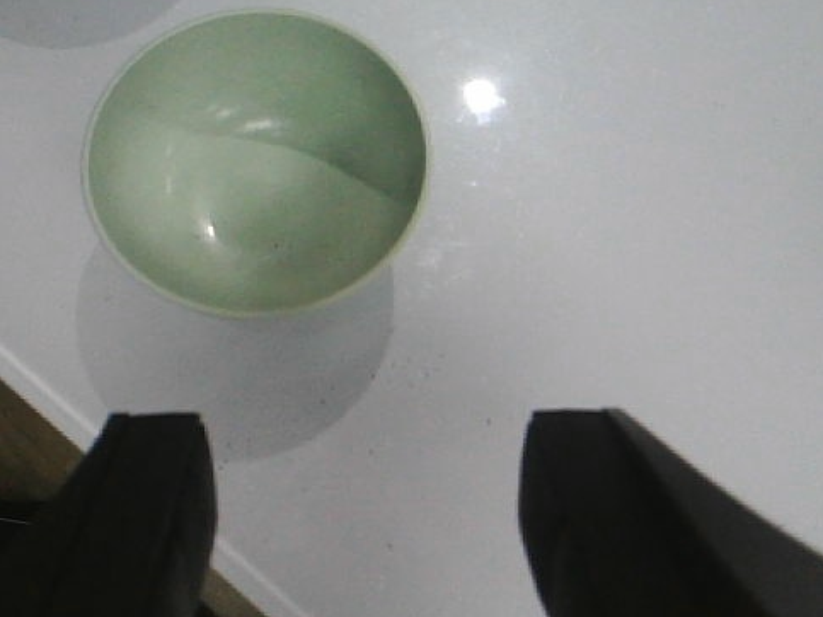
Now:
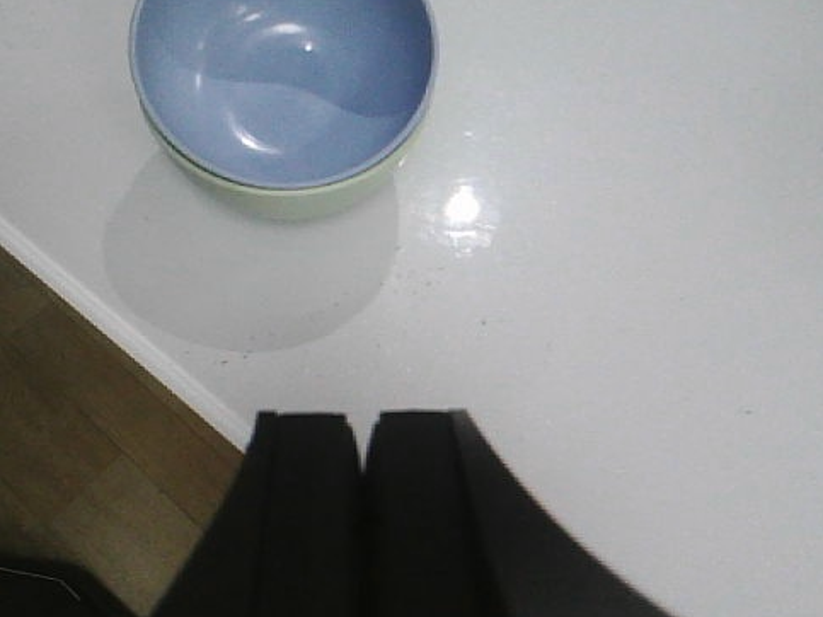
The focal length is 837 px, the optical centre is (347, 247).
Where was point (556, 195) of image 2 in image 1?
[573, 259]
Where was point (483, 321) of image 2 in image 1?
[487, 419]
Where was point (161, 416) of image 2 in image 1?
hidden
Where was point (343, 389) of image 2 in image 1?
[334, 506]
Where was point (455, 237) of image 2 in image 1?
[458, 316]
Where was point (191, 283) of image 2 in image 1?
[162, 379]
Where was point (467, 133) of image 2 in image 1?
[473, 183]
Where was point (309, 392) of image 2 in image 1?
[293, 511]
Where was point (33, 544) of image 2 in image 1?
[48, 489]
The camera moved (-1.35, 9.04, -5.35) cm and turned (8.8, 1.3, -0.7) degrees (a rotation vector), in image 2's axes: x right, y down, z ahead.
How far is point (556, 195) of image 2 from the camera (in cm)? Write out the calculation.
Match in image 1: (573, 259)
Lens distortion: small
Corrected for the turn = (573, 259) rotated by (-8.8, -1.3, 0.7) degrees = (555, 391)
Parallax in y = 391 − 195 = 196 px
Pixels from centre = 391 − 247 = 144 px
Depth = (focal length × move down − pixels from centre × move ahead) / parallax = (837 × 9.04 − 144 × (-5.35)) / 196 = (7566.48 − (-770.4)) / 196 = 8336.88 / 196 = 42.5 cm
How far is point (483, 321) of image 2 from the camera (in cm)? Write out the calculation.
Match in image 1: (487, 419)
Lens distortion: small
Corrected for the turn = (487, 419) rotated by (-8.8, -1.3, 0.7) degrees = (470, 559)
Parallax in y = 559 − 321 = 238 px
Pixels from centre = 559 − 247 = 312 px
Depth = (focal length × move down − pixels from centre × move ahead) / parallax = (837 × 9.04 − 312 × (-5.35)) / 238 = (7566.48 − (-1669.2)) / 238 = 9235.68 / 238 = 38.8 cm
